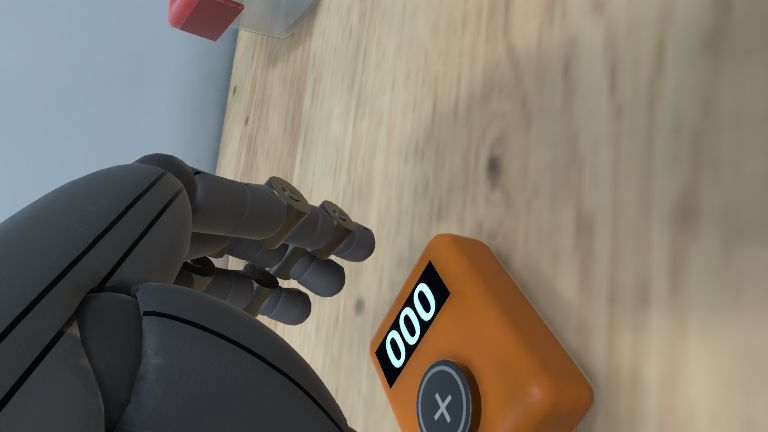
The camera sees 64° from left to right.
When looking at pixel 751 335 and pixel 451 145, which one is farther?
pixel 451 145

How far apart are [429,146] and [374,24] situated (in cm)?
8.7

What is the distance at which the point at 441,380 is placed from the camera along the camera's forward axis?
0.15 m

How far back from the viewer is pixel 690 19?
0.14 m

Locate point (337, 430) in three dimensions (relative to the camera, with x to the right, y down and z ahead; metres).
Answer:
(-0.007, 0.031, 0.088)

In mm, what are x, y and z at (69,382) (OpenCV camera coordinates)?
(-34, 18, 66)

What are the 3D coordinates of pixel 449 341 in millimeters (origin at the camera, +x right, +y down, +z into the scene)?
(17, 32, 156)

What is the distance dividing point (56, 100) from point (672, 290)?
0.41 meters

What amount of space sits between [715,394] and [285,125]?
278mm

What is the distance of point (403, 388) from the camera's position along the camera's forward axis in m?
0.17

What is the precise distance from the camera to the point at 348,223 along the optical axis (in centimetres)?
17.2

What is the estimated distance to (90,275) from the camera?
79 millimetres

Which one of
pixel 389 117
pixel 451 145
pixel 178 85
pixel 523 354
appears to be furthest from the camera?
pixel 178 85

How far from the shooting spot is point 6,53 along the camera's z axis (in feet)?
1.33

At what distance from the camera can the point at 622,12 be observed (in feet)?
0.51

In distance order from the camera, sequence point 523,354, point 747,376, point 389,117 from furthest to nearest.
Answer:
point 389,117 > point 523,354 > point 747,376

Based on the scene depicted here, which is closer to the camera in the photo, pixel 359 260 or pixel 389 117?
pixel 359 260

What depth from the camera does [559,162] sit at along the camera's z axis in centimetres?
16.5

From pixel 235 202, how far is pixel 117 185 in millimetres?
35

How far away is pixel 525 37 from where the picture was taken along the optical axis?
18.7 centimetres

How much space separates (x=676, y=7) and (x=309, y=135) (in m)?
0.21

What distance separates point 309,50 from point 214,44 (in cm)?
16.9

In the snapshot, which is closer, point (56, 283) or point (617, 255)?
point (56, 283)
